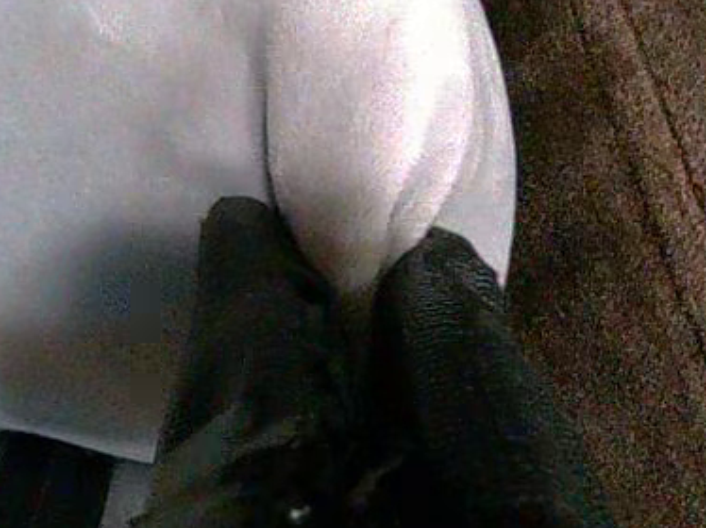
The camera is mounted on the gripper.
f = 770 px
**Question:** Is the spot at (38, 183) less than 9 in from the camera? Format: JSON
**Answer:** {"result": true}

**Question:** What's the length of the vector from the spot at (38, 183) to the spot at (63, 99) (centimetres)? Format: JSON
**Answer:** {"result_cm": 1.2}

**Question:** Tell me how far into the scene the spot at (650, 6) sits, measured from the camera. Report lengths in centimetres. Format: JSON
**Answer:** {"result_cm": 13.2}

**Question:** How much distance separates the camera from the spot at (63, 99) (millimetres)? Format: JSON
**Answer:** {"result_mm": 95}

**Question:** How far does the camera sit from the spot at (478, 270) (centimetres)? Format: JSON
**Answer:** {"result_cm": 7.8}

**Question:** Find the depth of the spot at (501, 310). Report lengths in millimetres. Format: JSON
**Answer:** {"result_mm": 75}

